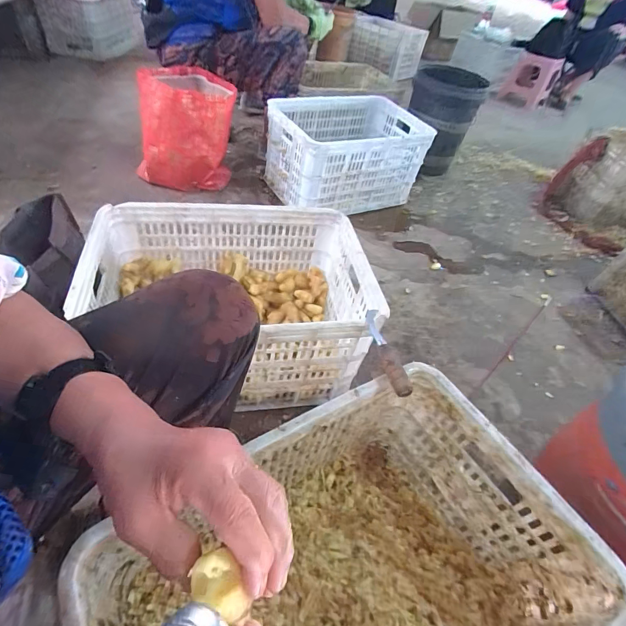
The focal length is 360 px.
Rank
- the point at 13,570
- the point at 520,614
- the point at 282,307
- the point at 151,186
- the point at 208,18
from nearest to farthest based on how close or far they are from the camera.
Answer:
the point at 13,570 → the point at 520,614 → the point at 282,307 → the point at 208,18 → the point at 151,186

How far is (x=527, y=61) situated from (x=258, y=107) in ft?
5.664

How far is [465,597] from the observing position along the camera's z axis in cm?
52.7

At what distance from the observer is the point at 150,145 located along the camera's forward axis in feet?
3.589

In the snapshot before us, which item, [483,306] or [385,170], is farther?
[385,170]

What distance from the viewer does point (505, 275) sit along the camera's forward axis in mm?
1220

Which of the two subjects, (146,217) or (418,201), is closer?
(146,217)

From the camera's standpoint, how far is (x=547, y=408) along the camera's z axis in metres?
0.877

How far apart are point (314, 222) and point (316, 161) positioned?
14.50 inches

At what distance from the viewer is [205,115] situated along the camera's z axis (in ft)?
3.466

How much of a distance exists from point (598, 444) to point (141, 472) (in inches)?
25.42

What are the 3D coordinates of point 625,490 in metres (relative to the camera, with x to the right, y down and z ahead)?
(0.434, 0.248, 0.517)

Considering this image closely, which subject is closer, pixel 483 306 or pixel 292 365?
pixel 292 365

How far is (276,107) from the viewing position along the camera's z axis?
1172mm

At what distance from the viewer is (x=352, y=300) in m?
0.782

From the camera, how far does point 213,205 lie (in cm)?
75.1

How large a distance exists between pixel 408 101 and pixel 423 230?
567 millimetres

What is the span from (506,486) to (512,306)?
73.3 cm

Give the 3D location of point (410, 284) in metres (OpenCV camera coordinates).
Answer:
(0.303, -0.090, 1.137)

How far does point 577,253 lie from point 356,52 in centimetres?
173.5

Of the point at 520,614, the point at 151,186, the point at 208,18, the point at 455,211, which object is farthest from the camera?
the point at 455,211

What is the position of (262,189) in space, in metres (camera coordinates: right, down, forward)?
(-0.188, -0.455, 1.317)

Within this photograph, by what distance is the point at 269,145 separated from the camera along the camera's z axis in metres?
1.255
